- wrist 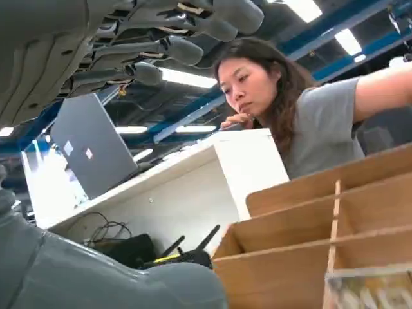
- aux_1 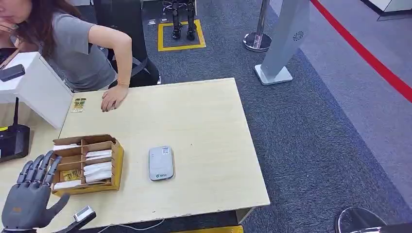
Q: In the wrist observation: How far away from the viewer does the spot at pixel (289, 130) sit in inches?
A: 26.7
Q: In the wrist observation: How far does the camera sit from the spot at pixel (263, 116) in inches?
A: 28.7
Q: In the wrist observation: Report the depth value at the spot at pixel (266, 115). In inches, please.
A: 28.4
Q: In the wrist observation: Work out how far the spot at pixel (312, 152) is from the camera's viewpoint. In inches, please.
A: 25.6
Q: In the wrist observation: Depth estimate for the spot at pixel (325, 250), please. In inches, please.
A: 6.8
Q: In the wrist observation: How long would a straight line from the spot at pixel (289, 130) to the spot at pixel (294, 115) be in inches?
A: 1.4
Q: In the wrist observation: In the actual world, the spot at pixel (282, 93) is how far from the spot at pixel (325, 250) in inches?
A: 23.1
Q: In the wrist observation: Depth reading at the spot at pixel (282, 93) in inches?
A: 27.8
